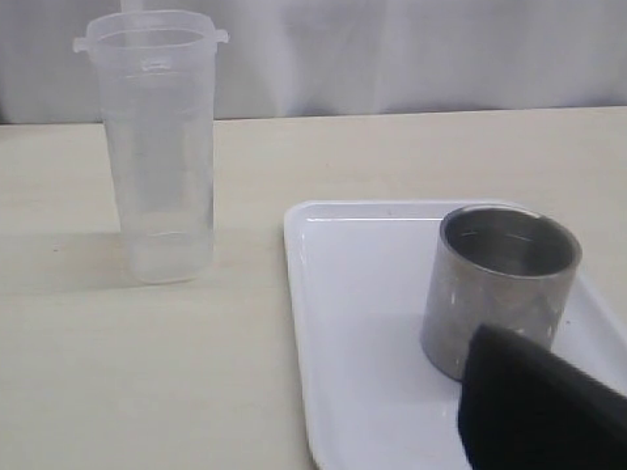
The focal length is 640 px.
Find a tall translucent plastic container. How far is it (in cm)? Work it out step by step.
Pixel: (155, 143)
Edge pixels: (132, 273), (154, 10)
Size in pixels = sqrt((154 - 132)**2 + (273 - 10)**2) = 264 px
Actual size ~ 17.5 cm
Distance = focal length * actual size / size in pixels = 640 * 17.5 / 264 = 42.4 cm
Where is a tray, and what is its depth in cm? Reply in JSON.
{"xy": [363, 372], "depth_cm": 36.9}
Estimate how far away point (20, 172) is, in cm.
59.3
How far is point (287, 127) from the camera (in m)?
0.66
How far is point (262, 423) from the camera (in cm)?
34.1
